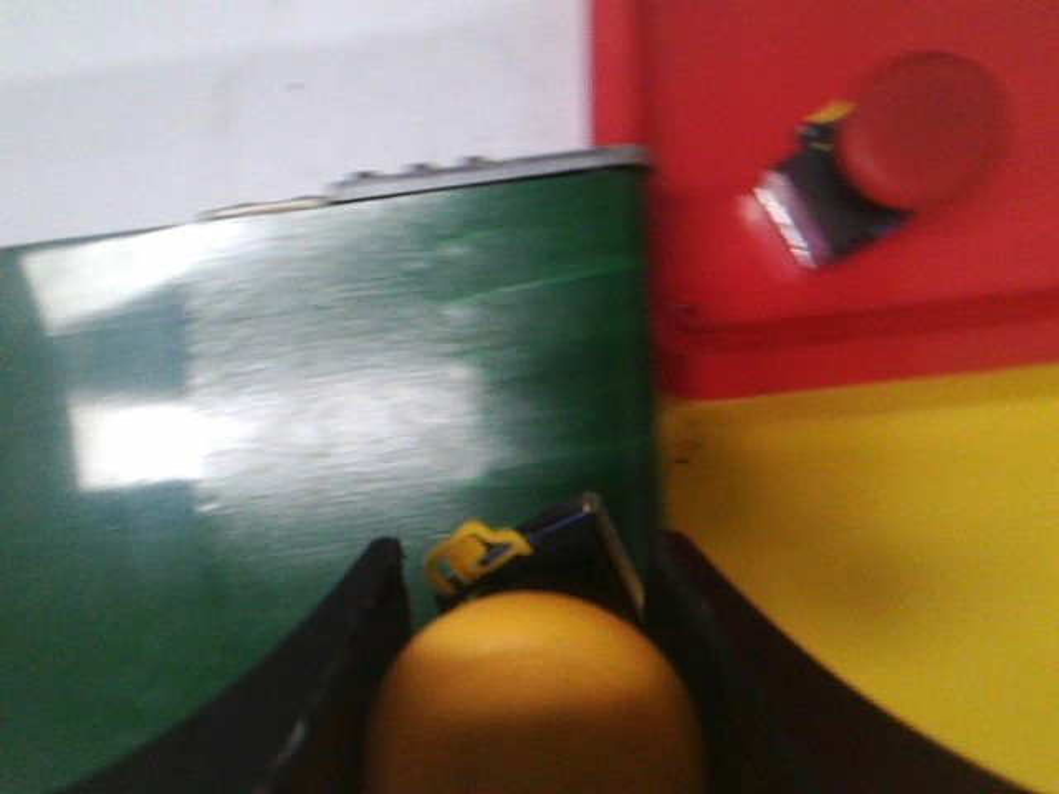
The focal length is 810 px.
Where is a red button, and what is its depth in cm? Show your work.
Location: (920, 136)
Edge pixels: (880, 202), (967, 59)
Apparent size = √((967 - 880)² + (202 - 59)²) = 167 px
Actual size ≈ 3.9 cm
Depth = focal length · actual size / apparent size = 810 · 3.9 / 167 = 18.9 cm
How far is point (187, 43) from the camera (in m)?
0.282
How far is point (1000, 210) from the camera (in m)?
0.268
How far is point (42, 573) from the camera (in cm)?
20.7
